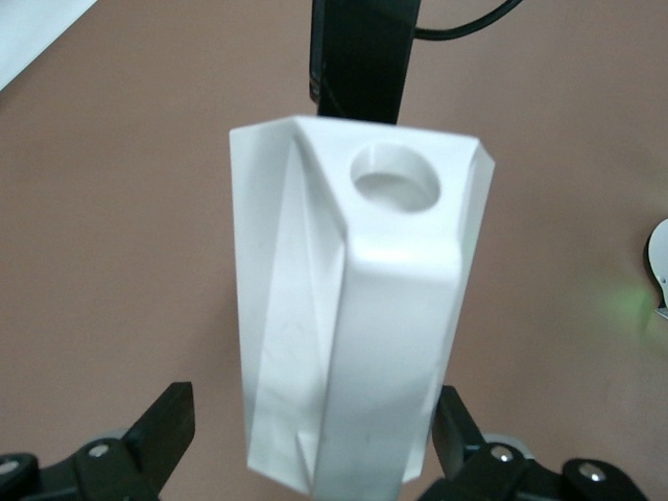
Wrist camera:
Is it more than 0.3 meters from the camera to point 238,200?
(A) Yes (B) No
B

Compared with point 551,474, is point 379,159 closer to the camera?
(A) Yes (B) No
B

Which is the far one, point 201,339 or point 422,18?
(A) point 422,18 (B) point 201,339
A

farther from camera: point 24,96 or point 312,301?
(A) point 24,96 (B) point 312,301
A

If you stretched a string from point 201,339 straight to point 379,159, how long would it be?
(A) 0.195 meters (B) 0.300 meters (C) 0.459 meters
C

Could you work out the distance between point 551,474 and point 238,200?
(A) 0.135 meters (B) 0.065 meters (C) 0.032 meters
A

